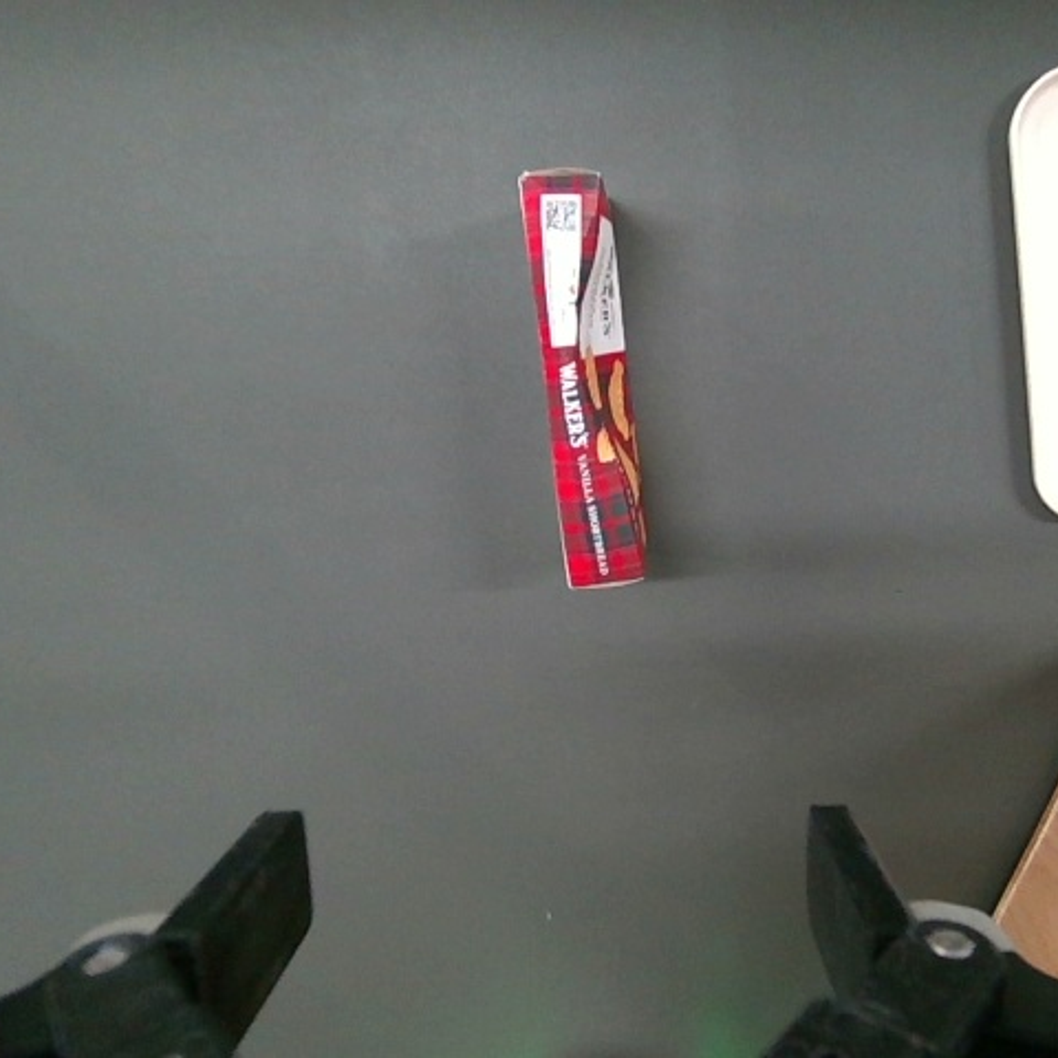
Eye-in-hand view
depth reading for the red cookie box (centimetres): 44
the red cookie box span (centimetres): 22
